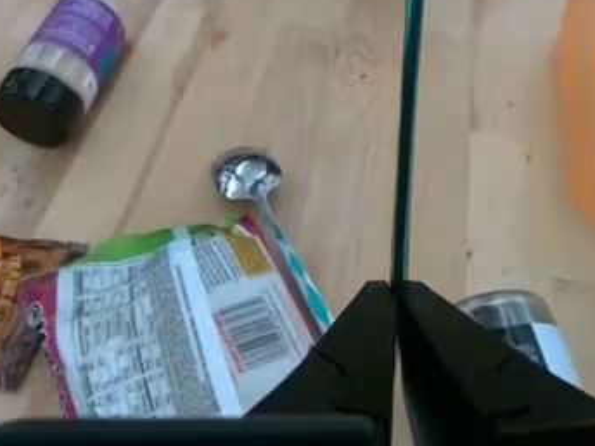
Along the camera's viewing axis, the metal spoon at x=249, y=177 is 320 mm out.
Along the camera's viewing axis, the can at x=509, y=317 is 218 mm out.
Along the camera's viewing axis, the spot at pixel x=45, y=260 is 294 mm out.
Along the camera's viewing axis, the spot at pixel x=507, y=225 is 310 mm out.
